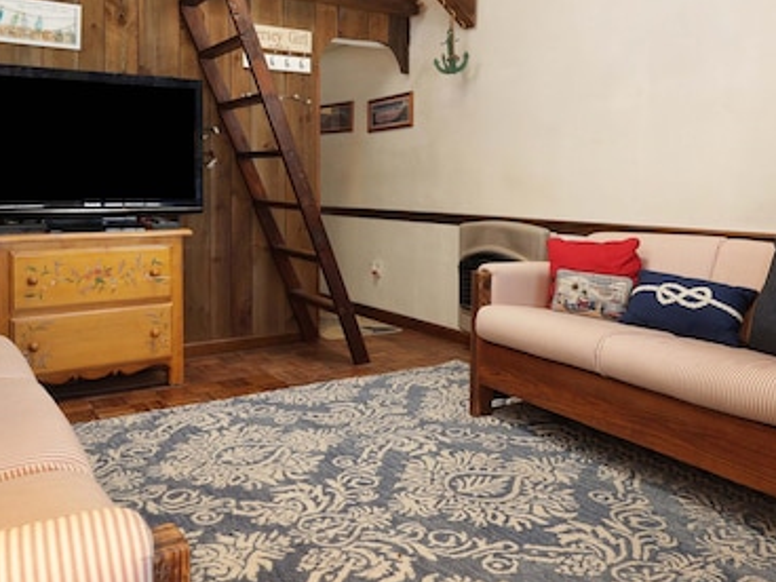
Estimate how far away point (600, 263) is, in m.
2.83
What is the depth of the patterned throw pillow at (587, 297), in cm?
273.6
